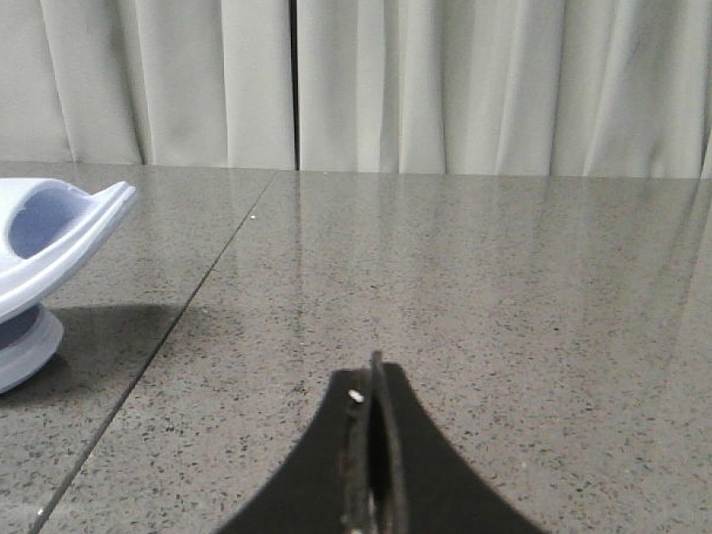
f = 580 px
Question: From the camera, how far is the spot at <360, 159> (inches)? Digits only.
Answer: 29.3

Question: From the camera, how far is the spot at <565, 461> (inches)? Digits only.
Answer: 9.9

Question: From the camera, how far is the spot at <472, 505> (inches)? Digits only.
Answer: 2.7

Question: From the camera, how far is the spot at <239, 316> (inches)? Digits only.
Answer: 14.5

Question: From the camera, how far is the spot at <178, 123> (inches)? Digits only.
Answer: 29.1

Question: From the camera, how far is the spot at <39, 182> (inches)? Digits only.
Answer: 12.0

